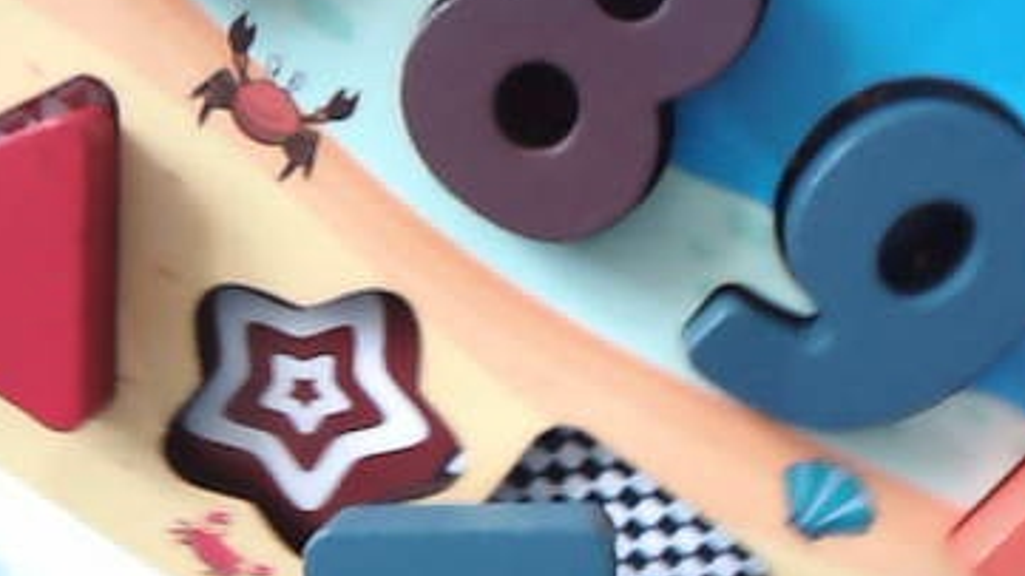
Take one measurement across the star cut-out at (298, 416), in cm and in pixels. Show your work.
Real size ≈ 3.3 cm
Edge pixels: (178, 412), (445, 422)
Size in the image = √((445 - 178)² + (422 - 412)²) = 267 px
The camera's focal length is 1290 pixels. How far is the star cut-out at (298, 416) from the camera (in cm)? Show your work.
Depth = focal length · real size / size in the image = 1290 · 3.3 / 267 = 15.9 cm
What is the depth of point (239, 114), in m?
0.14
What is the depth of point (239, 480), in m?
0.16
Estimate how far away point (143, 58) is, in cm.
14.0
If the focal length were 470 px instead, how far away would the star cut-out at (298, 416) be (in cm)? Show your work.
Depth = focal length · real size / size in the image = 470 · 3.3 / 267 = 5.8 cm
